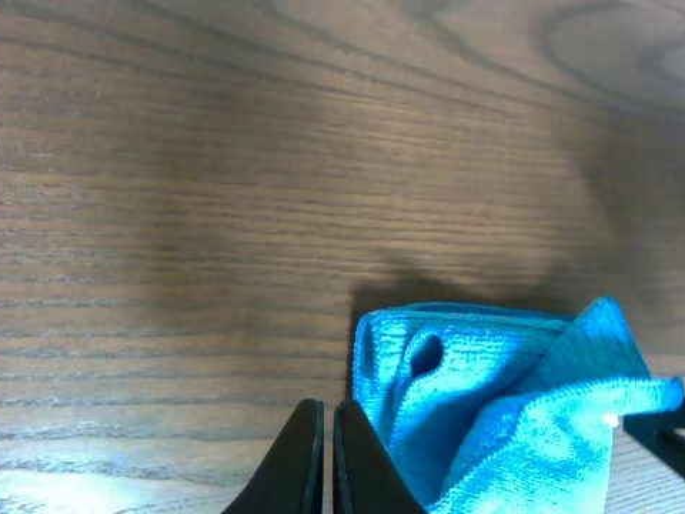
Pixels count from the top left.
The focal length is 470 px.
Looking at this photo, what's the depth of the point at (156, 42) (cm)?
~21.5 cm.
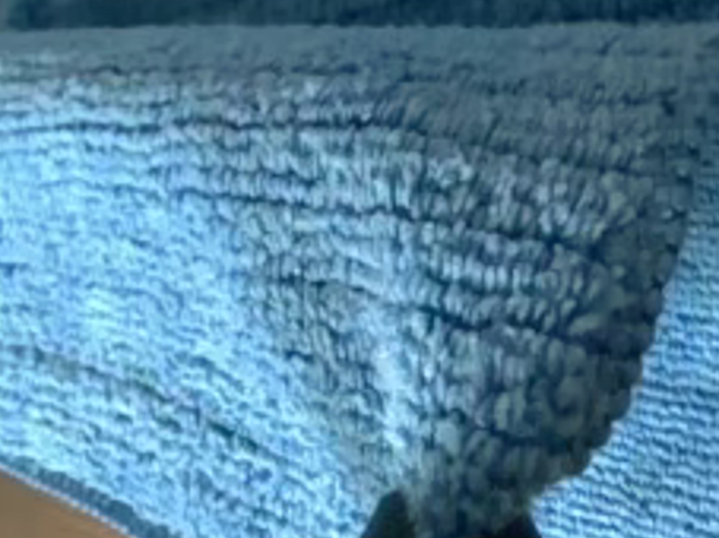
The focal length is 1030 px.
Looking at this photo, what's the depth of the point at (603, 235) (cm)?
~8.7 cm.
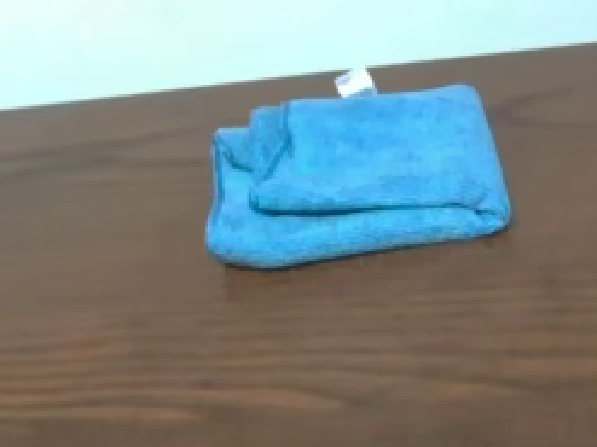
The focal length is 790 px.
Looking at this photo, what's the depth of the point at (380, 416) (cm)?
~31.3 cm.
